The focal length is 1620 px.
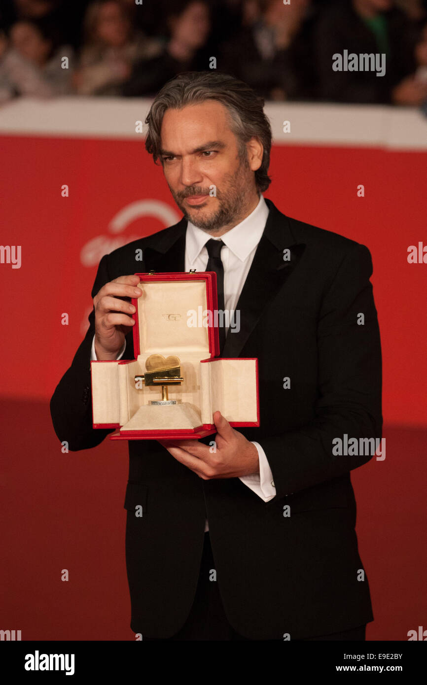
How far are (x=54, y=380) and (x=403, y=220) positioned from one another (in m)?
1.68

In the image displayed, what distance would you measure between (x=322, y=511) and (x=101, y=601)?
9.09ft

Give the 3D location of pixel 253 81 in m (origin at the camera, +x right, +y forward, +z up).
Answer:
(0.19, 7.54, 1.22)

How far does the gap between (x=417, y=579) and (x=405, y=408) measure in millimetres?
713

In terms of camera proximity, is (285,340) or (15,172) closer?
(285,340)

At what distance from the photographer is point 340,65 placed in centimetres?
756

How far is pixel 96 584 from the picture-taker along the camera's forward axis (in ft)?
21.6

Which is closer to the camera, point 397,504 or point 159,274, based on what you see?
point 159,274

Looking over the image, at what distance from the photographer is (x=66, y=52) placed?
26.2 feet

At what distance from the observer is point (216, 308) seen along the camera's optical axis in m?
3.65

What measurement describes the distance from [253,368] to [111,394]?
355 mm

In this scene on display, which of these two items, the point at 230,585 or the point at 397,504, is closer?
the point at 230,585

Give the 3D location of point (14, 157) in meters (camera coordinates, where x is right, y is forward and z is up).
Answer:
(-0.87, 7.09, 0.81)

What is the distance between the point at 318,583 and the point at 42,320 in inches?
135

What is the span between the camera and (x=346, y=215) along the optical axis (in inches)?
265

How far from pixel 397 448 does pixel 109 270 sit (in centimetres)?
266

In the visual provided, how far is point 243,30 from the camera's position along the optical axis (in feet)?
25.5

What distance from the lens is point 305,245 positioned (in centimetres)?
402

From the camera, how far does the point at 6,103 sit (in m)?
7.37

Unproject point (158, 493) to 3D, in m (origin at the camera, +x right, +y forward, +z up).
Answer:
(-0.13, 3.90, -0.36)

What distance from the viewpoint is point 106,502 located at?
6.91 meters
